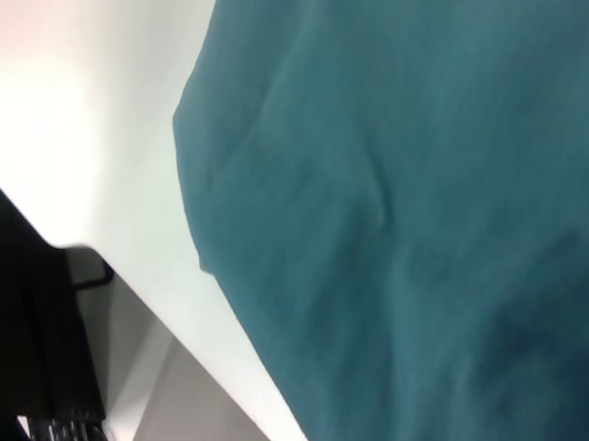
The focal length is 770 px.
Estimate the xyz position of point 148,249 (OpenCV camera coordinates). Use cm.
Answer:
(-7.8, 1.5, 41.3)

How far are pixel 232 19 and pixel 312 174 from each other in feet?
0.242

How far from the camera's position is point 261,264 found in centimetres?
28.4

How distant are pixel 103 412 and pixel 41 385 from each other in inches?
4.20

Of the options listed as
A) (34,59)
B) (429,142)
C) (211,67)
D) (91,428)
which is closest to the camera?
(429,142)

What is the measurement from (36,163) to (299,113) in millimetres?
291

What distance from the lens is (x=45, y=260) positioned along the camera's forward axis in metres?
0.826

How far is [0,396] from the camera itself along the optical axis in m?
0.674

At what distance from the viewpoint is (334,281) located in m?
0.265

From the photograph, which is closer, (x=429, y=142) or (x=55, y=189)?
(x=429, y=142)

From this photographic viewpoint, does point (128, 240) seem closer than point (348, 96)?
No

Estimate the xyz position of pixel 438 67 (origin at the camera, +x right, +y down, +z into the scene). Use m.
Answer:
(0.046, -0.050, 0.252)

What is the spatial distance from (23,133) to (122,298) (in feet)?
1.026

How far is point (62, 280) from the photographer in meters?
0.840

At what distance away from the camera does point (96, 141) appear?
464 millimetres

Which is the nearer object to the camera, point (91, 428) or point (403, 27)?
point (403, 27)

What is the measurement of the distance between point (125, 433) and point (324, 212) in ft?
2.008

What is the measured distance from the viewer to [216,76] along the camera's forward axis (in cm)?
30.7

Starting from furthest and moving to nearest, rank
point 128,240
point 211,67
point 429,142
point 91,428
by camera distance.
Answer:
point 91,428
point 128,240
point 211,67
point 429,142

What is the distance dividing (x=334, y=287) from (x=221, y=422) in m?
0.640

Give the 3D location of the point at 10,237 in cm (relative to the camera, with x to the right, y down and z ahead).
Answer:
(-28.6, 1.7, 78.6)

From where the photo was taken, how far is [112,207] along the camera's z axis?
44.5cm

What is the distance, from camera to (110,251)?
17.30 inches
